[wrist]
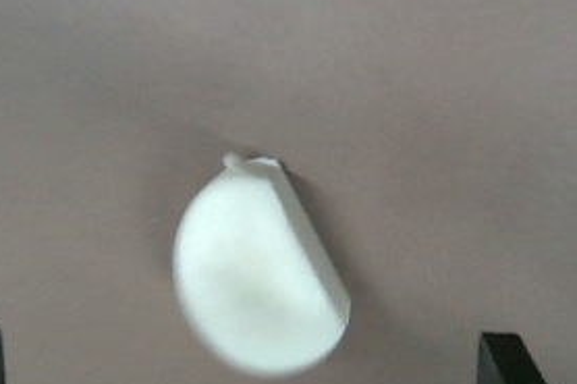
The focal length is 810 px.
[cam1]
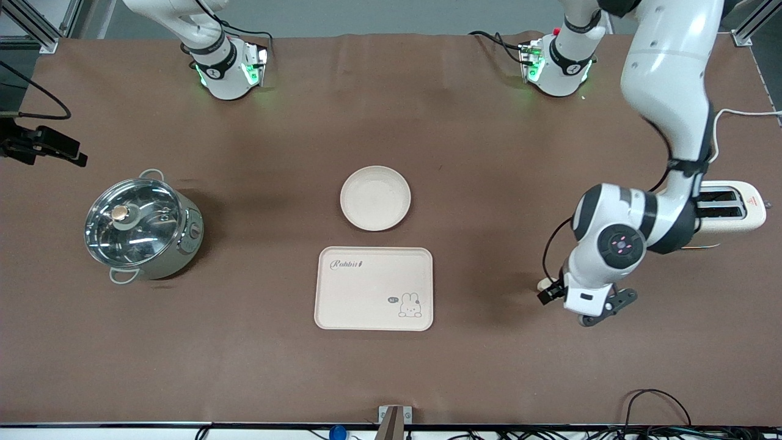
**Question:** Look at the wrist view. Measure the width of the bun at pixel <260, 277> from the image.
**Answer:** 4.9cm

